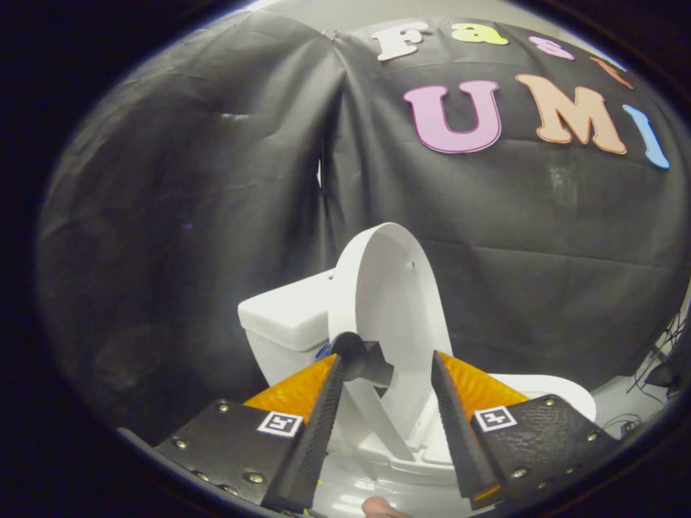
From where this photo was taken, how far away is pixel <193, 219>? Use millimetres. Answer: Pixel <193, 219> sits about 470 millimetres away.
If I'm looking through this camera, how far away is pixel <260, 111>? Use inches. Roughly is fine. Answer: It's roughly 20 inches from the lens.
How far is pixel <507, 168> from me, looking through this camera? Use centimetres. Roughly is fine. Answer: That's 53 centimetres.
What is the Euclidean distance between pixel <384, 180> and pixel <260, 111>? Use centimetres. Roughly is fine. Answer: Roughly 49 centimetres in a straight line.
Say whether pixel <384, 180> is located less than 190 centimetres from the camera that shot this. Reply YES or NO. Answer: YES
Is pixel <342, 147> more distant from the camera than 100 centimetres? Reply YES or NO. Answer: NO
